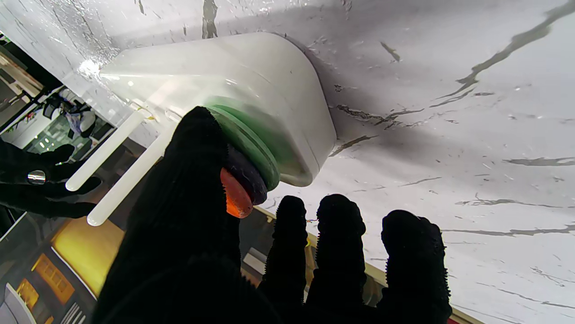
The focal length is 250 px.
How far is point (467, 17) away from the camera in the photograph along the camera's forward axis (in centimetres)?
6.7

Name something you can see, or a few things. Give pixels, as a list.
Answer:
- orange ring (234, 198)
- dark ring (248, 177)

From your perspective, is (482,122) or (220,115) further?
(220,115)

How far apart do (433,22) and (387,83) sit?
2.8 cm

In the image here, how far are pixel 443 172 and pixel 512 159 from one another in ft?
0.095

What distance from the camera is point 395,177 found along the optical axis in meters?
0.148

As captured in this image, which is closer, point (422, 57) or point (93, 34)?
point (422, 57)

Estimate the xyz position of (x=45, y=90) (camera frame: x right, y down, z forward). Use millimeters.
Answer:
(-1345, -455, 1396)

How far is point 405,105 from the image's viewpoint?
0.335 ft

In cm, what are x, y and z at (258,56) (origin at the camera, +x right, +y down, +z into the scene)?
(-0.8, -4.8, 10.3)

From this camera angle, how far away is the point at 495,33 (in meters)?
0.066

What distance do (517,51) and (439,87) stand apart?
23mm

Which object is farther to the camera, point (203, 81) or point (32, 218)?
point (32, 218)

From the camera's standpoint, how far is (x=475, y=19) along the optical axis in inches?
2.61

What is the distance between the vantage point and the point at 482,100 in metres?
0.083

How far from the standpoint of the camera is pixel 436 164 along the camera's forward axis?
4.70 inches

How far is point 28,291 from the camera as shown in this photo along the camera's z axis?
2.918 feet

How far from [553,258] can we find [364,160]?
108 millimetres
